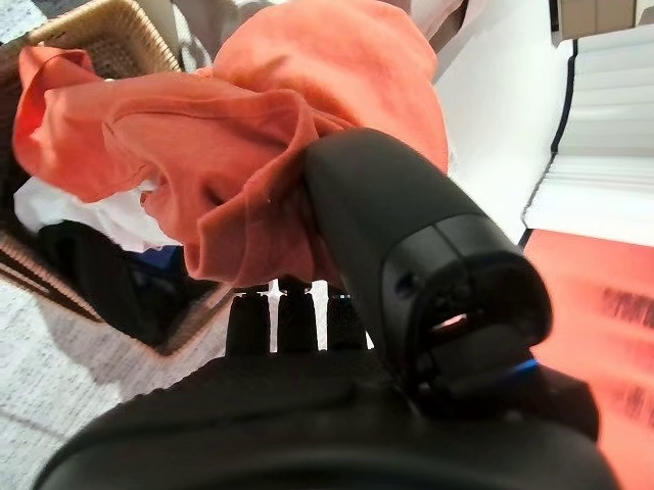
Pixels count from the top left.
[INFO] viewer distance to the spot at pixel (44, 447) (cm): 67.7
